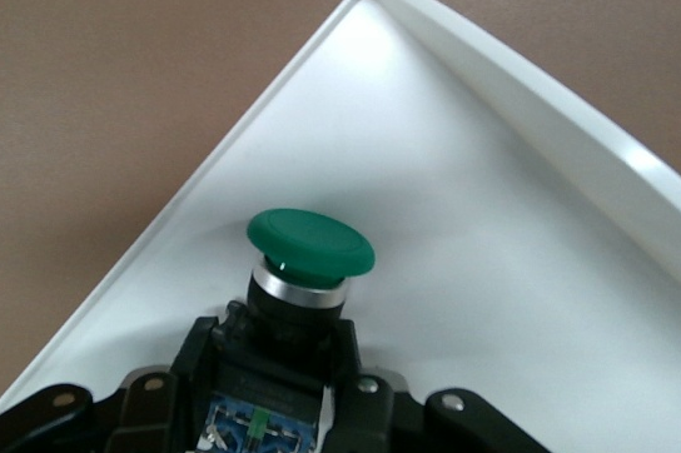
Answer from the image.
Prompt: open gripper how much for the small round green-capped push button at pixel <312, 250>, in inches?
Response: 1.5 inches

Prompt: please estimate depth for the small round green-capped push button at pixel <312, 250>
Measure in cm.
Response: 14.0 centimeters

